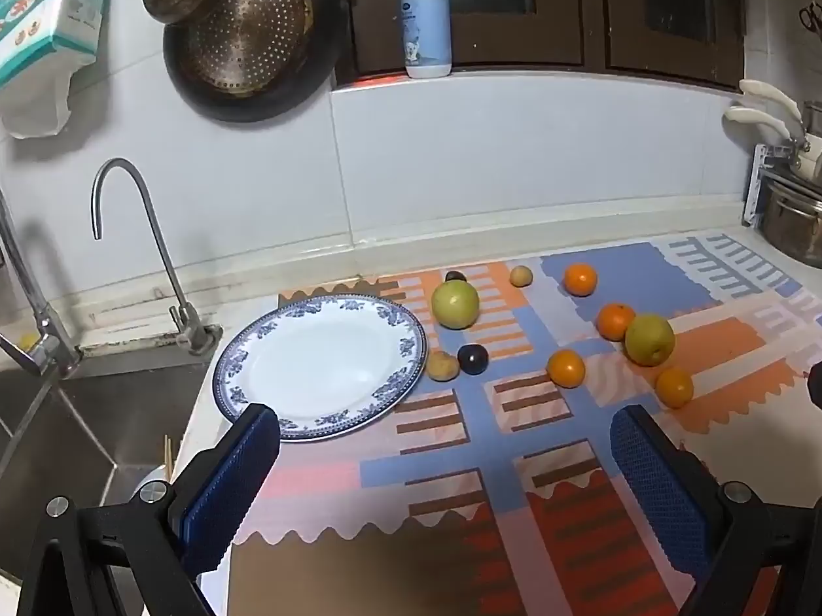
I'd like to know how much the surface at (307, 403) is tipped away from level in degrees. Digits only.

5

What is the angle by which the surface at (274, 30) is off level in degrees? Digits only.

87

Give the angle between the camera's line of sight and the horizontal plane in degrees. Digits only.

33

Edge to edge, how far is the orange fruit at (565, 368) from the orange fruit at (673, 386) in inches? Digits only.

2.5

